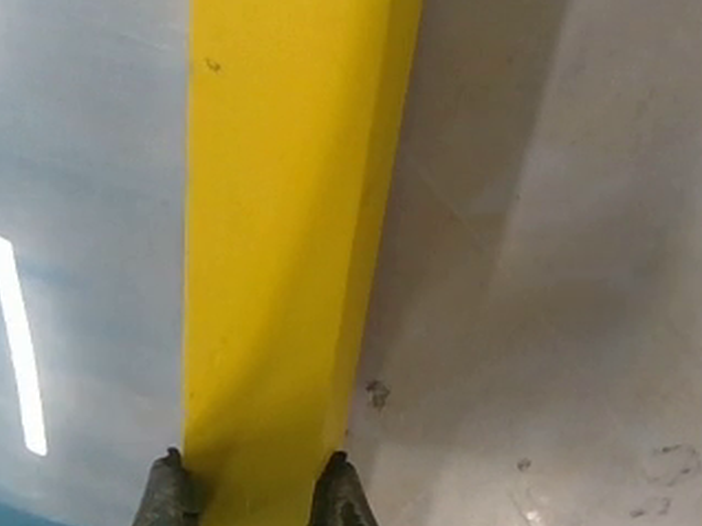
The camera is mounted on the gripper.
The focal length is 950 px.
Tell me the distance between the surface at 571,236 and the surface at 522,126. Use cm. 1.6 cm
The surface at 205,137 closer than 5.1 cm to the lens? No
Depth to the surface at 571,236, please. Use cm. 12.4 cm
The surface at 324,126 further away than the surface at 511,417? No
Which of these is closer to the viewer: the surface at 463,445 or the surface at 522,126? The surface at 522,126
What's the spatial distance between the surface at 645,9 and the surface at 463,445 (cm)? 7.3 cm
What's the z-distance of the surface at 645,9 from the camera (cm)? 10.6 cm
